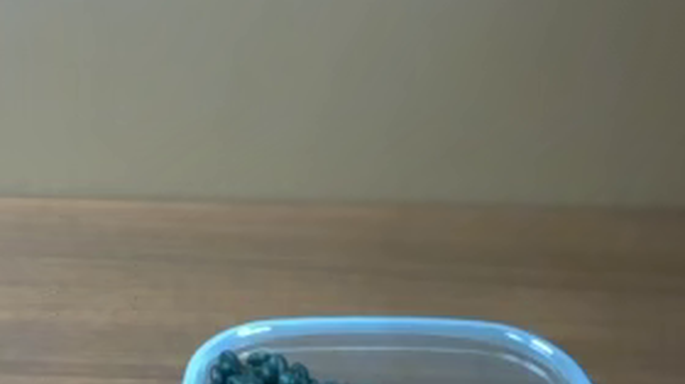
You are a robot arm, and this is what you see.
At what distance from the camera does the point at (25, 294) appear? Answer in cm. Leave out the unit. 47.8
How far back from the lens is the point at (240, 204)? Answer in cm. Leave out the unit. 62.3
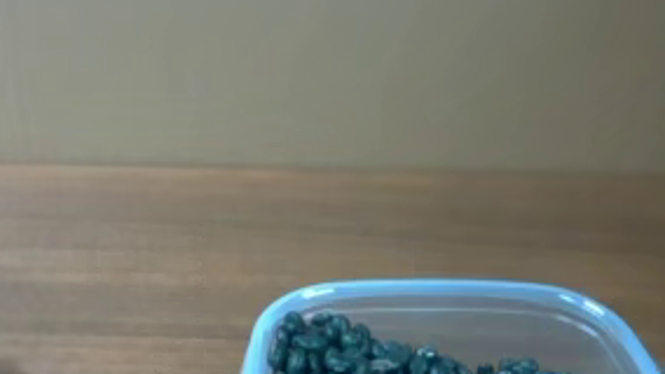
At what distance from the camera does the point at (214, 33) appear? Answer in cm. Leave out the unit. 59.0
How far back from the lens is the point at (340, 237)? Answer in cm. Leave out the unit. 53.1
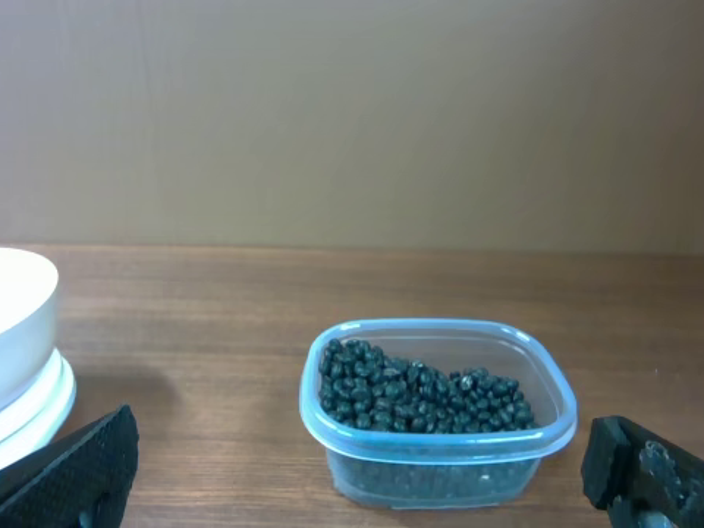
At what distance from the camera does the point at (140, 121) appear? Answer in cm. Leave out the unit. 56.7
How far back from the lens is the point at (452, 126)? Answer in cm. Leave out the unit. 56.9
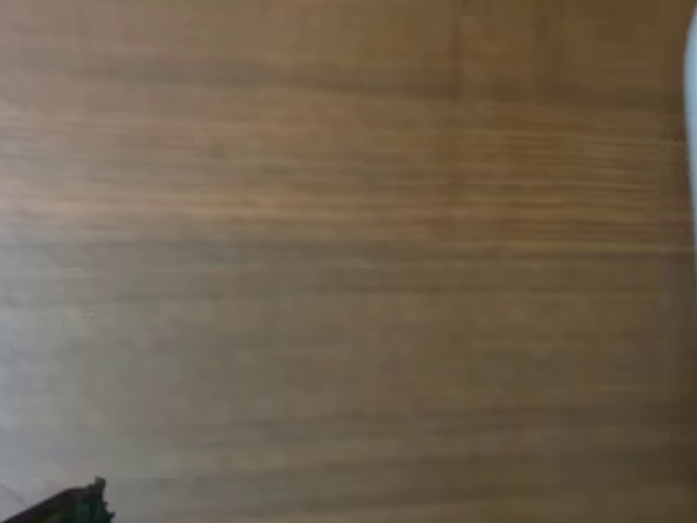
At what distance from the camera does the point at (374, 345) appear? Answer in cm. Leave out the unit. 27.2
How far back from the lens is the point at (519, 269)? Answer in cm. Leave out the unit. 27.8
